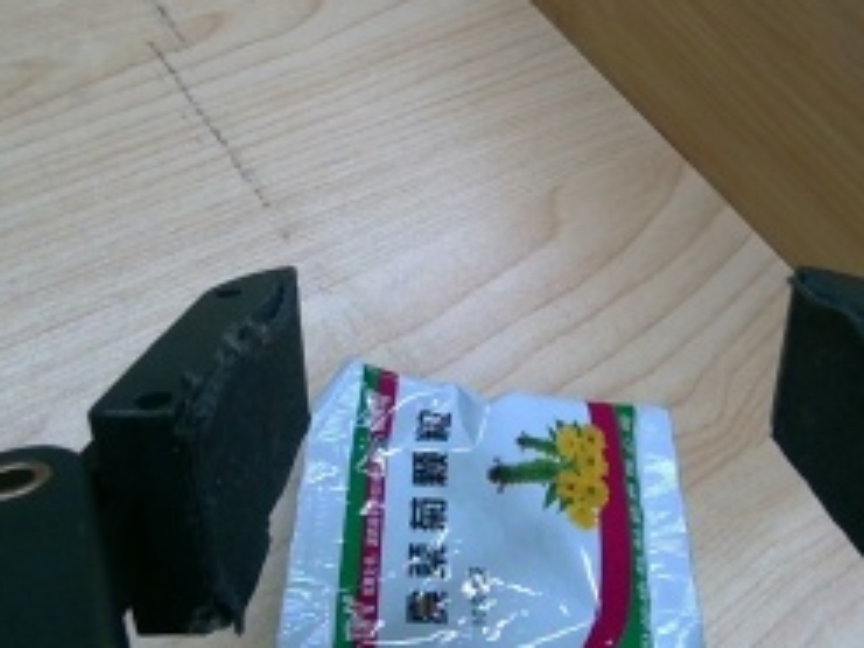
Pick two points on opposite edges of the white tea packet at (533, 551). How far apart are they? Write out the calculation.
Real size ≈ 8.0 cm
Opposite edges: (292, 551), (690, 551)
Size in pixels = 690 - 292 = 398 px
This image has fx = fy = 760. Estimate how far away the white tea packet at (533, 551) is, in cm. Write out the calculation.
Distance from the camera = focal length · real size / size in pixels = 760 · 8.0 / 398 = 15.3 cm
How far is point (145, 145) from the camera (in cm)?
18.6
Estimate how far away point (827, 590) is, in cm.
16.6
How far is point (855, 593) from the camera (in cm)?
16.7
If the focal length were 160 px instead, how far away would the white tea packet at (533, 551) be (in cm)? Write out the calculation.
Distance from the camera = focal length · real size / size in pixels = 160 · 8.0 / 398 = 3.2 cm
